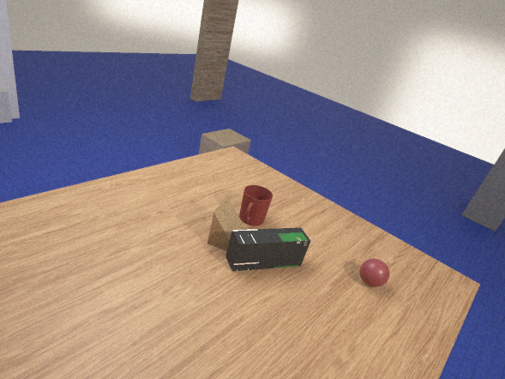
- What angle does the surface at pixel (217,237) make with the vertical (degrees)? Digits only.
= 0
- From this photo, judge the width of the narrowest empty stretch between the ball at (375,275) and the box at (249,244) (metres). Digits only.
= 0.136
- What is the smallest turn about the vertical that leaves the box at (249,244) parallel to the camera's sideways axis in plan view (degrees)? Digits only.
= 21
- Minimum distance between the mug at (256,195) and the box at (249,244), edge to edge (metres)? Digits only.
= 0.098
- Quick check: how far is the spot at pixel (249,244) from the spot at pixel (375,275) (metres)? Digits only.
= 0.304
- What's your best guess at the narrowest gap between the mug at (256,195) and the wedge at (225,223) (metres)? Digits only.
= 0.014
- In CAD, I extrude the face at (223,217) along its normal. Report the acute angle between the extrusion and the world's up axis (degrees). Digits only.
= 50
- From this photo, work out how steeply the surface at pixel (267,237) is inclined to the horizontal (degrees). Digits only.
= 0
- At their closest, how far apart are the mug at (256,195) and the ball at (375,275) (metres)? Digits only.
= 0.274
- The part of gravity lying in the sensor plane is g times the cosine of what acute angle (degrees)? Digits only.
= 28
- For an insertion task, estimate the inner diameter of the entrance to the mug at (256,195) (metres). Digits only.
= 0.076
